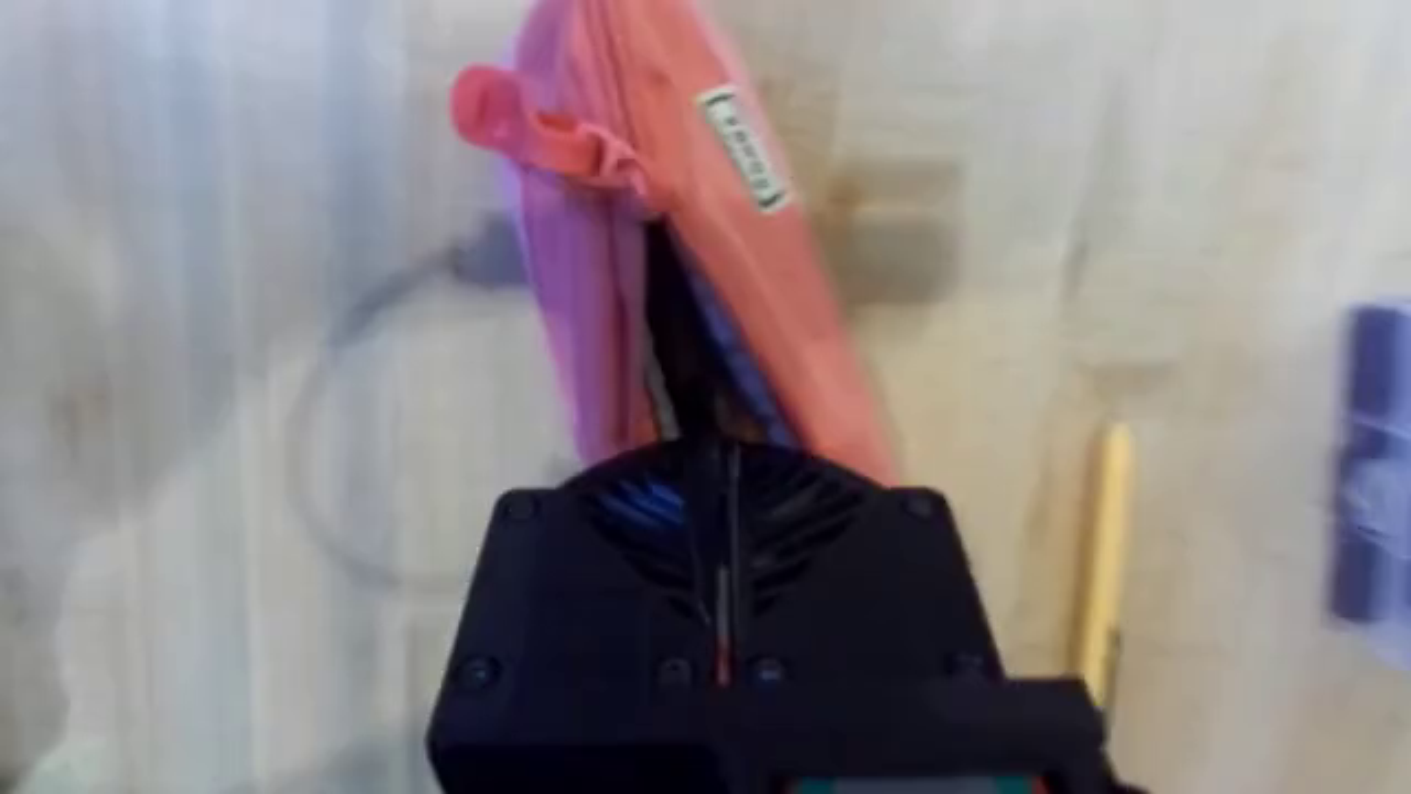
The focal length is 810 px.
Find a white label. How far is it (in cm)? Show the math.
Position in the image: (722, 109)
Endpoints: (713, 90), (781, 206)
Size in pixels = √((781 - 713)² + (206 - 90)²) = 134 px
True size ≈ 3.6 cm
Distance = focal length · true size / size in pixels = 810 · 3.6 / 134 = 21.8 cm
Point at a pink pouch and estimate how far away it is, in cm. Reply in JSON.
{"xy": [620, 117], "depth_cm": 19.3}
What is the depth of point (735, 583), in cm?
14.7
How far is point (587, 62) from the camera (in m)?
0.191
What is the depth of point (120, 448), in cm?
27.5
